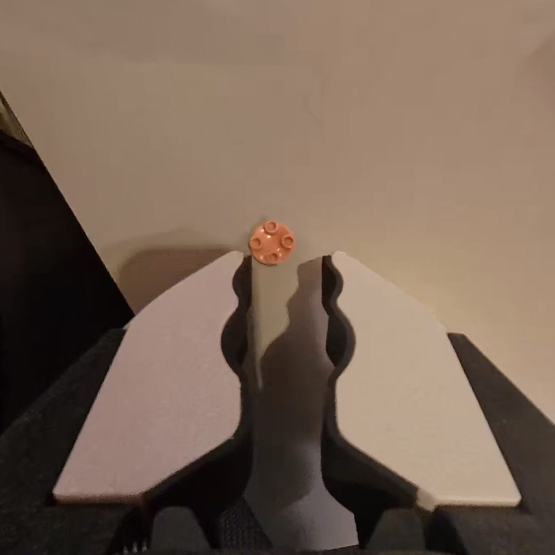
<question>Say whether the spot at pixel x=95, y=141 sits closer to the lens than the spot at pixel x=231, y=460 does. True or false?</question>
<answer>False.</answer>
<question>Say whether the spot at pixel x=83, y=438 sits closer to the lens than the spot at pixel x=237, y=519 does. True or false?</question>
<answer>True.</answer>
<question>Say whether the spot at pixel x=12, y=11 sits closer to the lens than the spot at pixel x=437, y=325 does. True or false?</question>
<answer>False.</answer>
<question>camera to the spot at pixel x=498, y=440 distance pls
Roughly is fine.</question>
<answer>Approximately 7 cm.</answer>
